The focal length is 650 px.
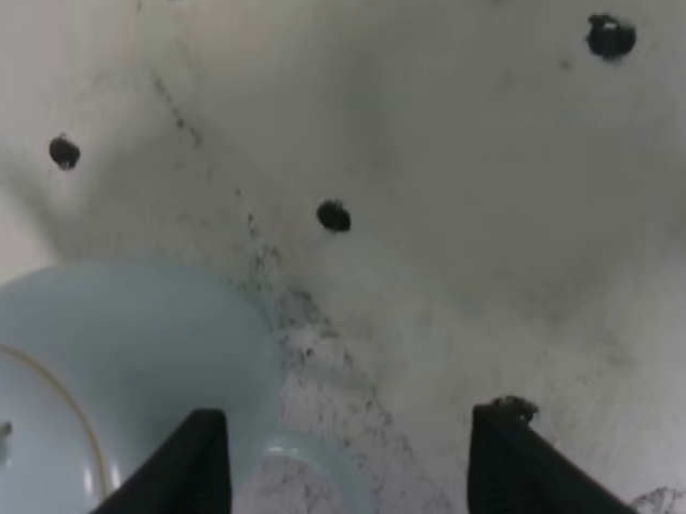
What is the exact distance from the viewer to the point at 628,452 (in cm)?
15.8

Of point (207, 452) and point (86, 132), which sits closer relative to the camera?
point (207, 452)

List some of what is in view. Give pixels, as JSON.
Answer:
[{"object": "teapot", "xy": [127, 365]}]

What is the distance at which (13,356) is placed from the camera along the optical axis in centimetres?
12.9

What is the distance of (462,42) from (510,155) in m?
0.03

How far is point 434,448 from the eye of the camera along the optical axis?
176 millimetres

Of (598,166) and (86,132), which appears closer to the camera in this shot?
(598,166)

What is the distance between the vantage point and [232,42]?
0.18 metres

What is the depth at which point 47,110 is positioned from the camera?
0.677 ft

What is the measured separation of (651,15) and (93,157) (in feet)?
0.51

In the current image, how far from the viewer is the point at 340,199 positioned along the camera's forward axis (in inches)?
6.86

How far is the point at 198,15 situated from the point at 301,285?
79 mm

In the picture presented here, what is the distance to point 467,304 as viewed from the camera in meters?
0.17

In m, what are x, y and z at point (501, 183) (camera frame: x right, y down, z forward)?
(0.038, -0.018, 0.158)

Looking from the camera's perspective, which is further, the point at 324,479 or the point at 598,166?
the point at 324,479

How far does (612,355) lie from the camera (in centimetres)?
15.5

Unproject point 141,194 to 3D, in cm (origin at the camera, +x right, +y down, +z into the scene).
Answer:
(-6.0, -1.9, 19.8)

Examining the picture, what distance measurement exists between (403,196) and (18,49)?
0.13 m
